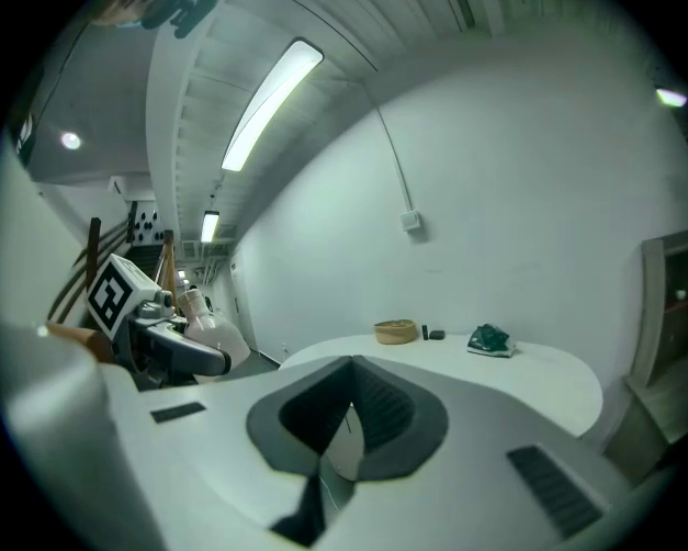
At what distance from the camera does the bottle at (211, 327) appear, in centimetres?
About 14.8 cm.
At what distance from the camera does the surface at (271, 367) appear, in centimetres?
About 221.1 cm.
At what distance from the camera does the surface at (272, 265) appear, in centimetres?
About 187.4 cm.
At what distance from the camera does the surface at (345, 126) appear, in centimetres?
About 100.1 cm.
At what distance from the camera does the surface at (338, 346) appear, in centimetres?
About 89.8 cm.
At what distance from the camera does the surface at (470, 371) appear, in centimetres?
About 40.8 cm.
